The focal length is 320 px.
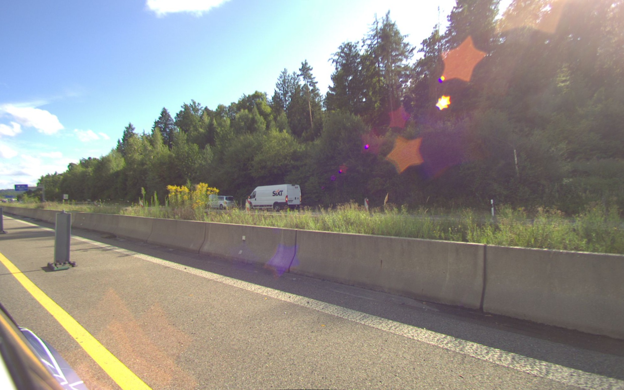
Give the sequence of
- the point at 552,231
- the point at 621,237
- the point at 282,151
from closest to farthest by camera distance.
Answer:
the point at 621,237 → the point at 552,231 → the point at 282,151

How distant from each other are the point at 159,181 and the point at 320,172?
1390 inches

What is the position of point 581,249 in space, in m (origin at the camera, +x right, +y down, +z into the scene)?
(3.27, 0.64, 3.86)

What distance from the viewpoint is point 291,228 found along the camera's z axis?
7.06m

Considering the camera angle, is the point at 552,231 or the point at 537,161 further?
the point at 537,161

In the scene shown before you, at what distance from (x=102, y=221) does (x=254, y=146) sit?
2692 cm

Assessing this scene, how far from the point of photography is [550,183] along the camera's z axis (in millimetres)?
22038

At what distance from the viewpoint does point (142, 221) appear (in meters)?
11.8

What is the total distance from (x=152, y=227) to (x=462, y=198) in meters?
22.2

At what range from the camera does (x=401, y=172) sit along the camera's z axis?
95.1 ft

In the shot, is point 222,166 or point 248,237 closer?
point 248,237

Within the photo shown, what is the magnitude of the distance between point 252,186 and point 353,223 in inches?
1620

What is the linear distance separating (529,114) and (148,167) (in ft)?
212

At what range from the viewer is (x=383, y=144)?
104 ft

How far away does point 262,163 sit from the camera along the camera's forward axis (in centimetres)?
3790

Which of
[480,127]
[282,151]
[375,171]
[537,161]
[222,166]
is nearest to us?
[537,161]

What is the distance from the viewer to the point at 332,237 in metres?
5.93

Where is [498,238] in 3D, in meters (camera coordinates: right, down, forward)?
(2.78, 0.63, 4.72)

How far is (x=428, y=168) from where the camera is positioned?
2790 cm

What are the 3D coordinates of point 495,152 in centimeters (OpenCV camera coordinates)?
(1436, -304, 2468)

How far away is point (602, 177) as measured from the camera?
2166 cm

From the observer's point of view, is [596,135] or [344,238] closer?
[344,238]

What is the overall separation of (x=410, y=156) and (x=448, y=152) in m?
3.23
